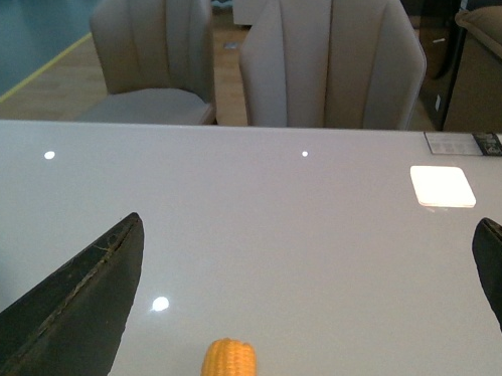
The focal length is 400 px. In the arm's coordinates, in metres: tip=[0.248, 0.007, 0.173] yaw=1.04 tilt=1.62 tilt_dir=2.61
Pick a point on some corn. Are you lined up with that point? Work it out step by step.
Corn: pixel (230, 357)
Going straight down, the gripper lands: below the image
Offset right in the image ≈ -0.059 m
Offset up in the image ≈ 0.157 m
Image right, in the arm's axes = (cos(yaw), sin(yaw)) = (cos(1.04), sin(1.04)) = (0.506, 0.862)
Image up, in the arm's axes = (-sin(yaw), cos(yaw)) = (-0.862, 0.506)
Move = offset right × image right + offset up × image up = -0.059 × (0.506, 0.862) + 0.157 × (-0.862, 0.506) = (-0.165, 0.029) m
New position = tip + move = (0.248, 0.007) + (-0.165, 0.029) = (0.083, 0.036) m
Distance to move = √((-0.165)² + 0.029²) = 0.168 m
Lined up (within 0.02 m)? 0.168 ≥ 0.02, so no
